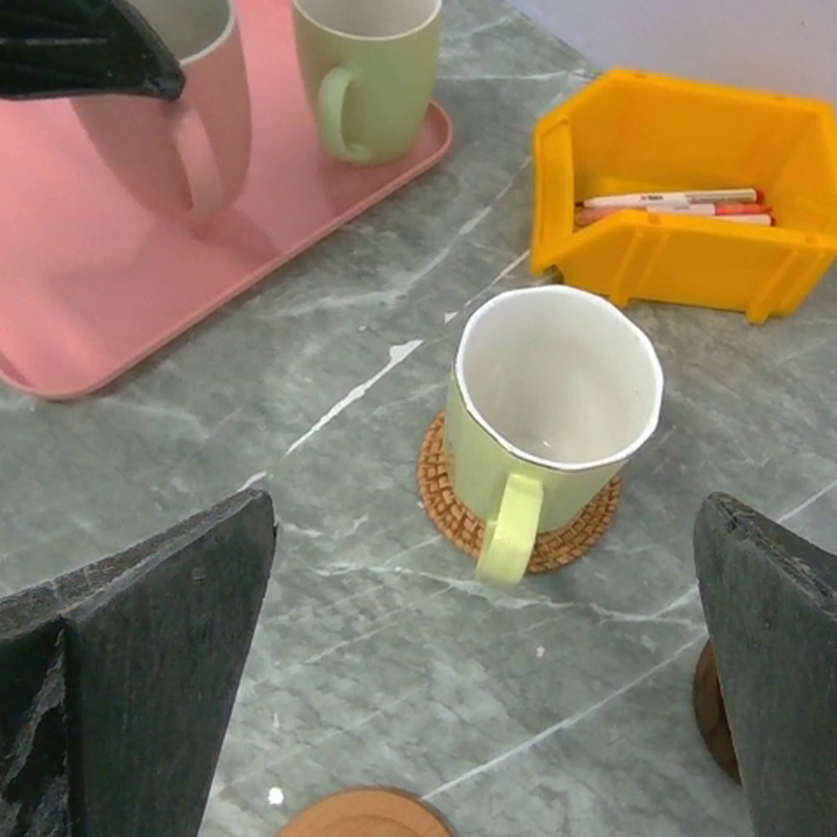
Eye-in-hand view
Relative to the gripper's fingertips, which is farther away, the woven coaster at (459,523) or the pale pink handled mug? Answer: pale pink handled mug
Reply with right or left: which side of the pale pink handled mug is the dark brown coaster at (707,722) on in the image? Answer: right
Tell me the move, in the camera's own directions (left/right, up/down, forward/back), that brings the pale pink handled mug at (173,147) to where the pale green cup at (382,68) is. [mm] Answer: right by 84, up by 64, forward by 63
